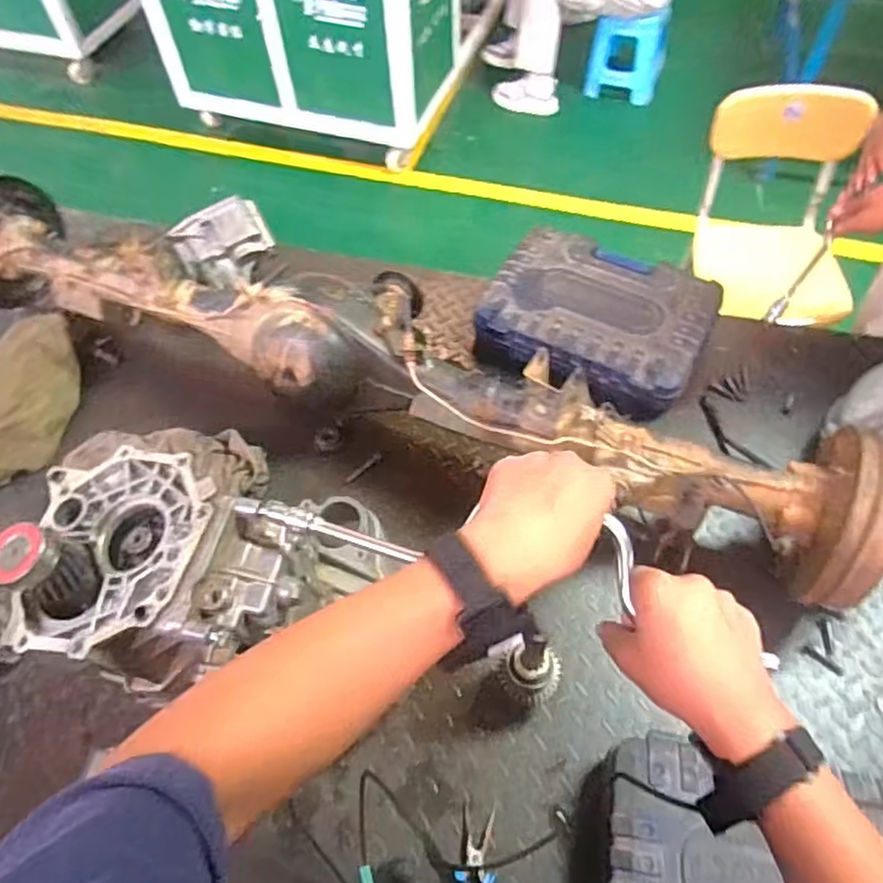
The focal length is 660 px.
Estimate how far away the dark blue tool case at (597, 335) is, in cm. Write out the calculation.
Opposite edges: (490, 282), (699, 360)
Physical size ≈ 38.4 cm
Size in the image = √((699 − 490)² + (360 − 282)²) = 223 px
Distance = focal length × physical size / size in the image = 660 × 38.4 / 223 = 113.7 cm
